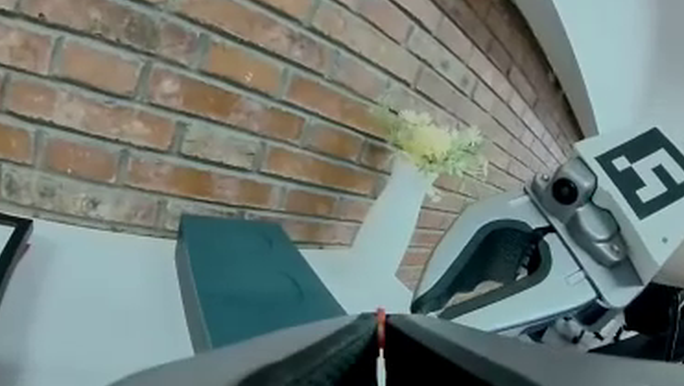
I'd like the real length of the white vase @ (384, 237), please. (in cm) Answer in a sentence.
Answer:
The longest measurement of the white vase @ (384, 237) is around 19.6 cm.
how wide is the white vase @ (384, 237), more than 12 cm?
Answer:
nope
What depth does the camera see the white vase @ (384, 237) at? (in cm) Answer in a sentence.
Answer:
The white vase @ (384, 237) has a depth from the camera of 46.6 cm.
